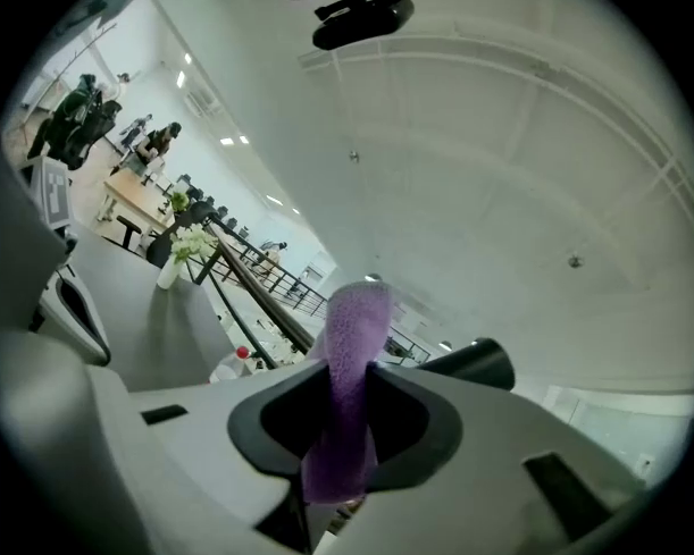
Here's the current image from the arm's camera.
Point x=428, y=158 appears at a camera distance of 2.05 meters.
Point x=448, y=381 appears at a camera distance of 0.07 meters.
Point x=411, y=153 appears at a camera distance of 2.15 meters.
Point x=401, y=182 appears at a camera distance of 2.67 meters.
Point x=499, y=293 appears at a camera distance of 2.86 meters.
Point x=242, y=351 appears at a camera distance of 0.37 meters.
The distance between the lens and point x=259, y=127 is 1.84 meters.
